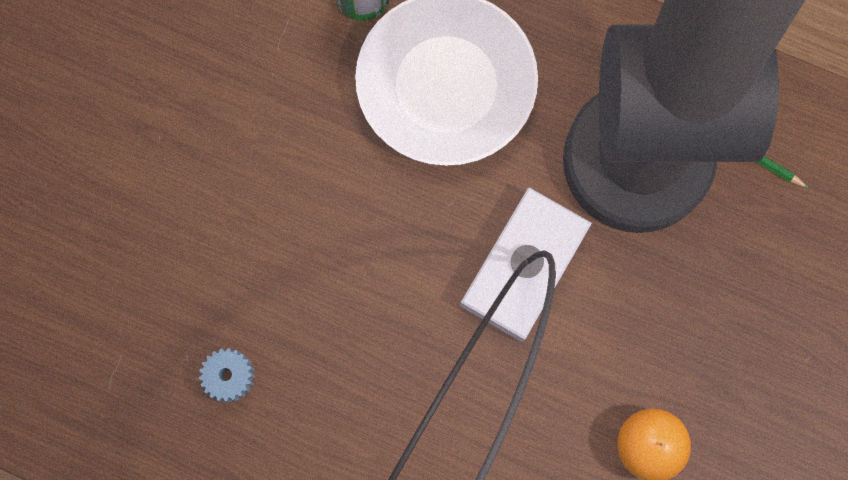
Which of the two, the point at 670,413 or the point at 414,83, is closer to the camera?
the point at 670,413

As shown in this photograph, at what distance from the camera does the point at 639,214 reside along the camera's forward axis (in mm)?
1002

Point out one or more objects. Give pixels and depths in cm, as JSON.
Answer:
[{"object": "gear", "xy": [217, 372], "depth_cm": 98.8}]

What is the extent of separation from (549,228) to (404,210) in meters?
0.138

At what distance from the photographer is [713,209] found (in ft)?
3.409

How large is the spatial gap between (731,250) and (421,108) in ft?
1.054

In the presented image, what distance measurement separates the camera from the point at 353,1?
1.028m

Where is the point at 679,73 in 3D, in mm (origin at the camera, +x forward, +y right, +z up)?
(756, 175, 114)

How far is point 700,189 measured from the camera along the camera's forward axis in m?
1.007

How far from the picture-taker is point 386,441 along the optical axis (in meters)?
0.997

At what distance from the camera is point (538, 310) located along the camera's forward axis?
0.992 meters

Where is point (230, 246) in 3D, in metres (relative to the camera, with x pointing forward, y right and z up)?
(1.032, -0.181, -0.006)

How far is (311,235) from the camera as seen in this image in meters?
1.034

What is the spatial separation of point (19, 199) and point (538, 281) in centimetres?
49.4

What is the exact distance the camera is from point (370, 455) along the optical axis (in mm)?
994

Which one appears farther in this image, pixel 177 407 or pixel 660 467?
pixel 177 407

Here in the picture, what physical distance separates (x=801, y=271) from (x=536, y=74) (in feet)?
1.011

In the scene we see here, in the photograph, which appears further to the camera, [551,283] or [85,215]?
[85,215]
